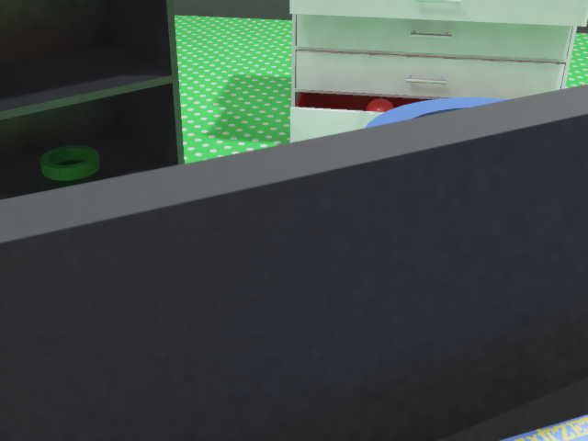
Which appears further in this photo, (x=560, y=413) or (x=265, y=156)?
(x=560, y=413)

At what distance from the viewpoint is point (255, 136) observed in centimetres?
204.1

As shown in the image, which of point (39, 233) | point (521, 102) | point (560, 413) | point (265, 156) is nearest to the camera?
point (39, 233)

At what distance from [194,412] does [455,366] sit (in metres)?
0.06

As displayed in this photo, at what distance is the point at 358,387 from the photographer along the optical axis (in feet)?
0.46

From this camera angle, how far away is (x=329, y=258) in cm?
12.2

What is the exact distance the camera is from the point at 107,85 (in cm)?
124.3

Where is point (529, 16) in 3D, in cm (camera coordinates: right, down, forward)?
(54.4, -47.2, 169.9)

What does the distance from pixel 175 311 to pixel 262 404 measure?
29 mm

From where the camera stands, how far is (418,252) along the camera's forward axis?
5.18 inches

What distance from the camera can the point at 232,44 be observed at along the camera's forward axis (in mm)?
2821

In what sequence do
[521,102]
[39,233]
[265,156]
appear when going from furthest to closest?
[521,102], [265,156], [39,233]

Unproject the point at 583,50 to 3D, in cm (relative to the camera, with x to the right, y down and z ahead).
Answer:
(110.4, -64.9, 280.2)

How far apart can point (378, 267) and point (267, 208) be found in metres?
0.03

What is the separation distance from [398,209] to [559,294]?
55 mm

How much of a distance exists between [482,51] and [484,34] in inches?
1.77

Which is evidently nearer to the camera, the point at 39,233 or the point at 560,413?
the point at 39,233

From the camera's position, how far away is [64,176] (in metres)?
1.34

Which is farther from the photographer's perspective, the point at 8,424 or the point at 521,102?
the point at 521,102

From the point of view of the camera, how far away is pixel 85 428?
11.4cm

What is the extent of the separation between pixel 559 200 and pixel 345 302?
0.05 metres

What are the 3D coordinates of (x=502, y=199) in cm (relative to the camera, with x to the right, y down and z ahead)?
(3.8, -0.4, 13.6)

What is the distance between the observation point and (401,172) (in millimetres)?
121
